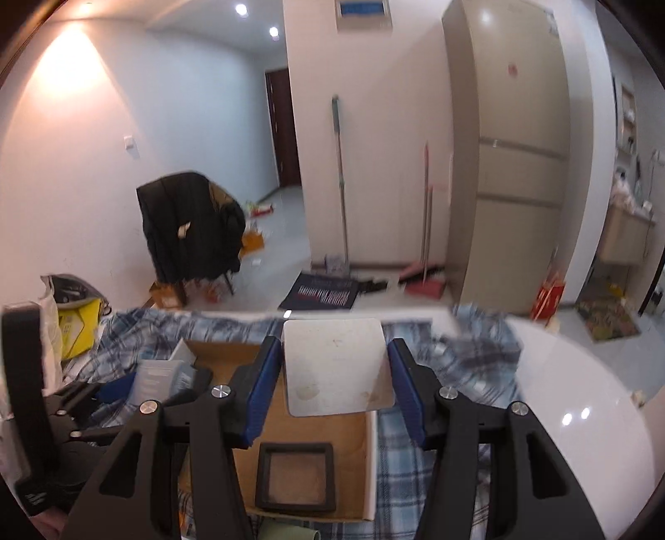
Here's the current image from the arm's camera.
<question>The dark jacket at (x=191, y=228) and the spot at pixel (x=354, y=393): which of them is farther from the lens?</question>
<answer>the dark jacket at (x=191, y=228)</answer>
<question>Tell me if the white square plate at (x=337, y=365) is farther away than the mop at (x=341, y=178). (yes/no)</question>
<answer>no</answer>
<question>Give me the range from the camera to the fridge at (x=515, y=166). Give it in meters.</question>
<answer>0.82 metres</answer>
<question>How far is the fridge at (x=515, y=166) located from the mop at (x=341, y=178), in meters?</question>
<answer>1.00 metres</answer>
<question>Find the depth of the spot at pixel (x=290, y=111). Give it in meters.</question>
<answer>3.53 metres</answer>
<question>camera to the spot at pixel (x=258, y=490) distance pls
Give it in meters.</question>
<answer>0.16 metres</answer>
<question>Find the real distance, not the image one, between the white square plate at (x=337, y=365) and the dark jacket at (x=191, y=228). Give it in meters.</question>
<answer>1.41 metres</answer>
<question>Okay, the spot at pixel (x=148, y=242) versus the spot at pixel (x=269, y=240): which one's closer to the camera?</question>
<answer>the spot at pixel (x=148, y=242)</answer>
